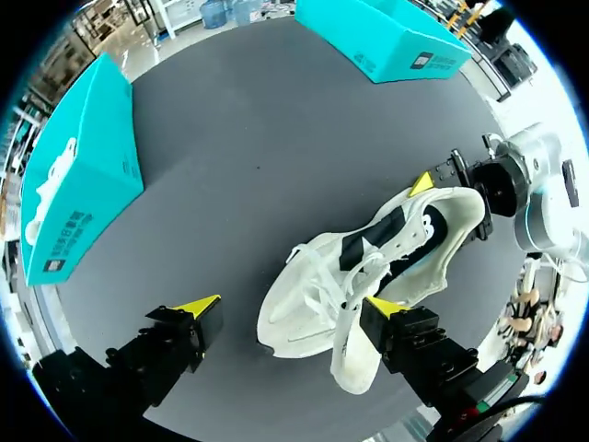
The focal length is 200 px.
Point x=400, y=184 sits 25 cm from the camera.
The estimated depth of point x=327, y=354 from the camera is 22 cm.
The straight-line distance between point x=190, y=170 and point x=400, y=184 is 30 cm.
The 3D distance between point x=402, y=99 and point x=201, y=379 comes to 60 cm.
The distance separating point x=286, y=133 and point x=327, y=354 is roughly 31 cm.
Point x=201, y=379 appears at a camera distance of 21 cm.
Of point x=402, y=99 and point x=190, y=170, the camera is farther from point x=402, y=99.
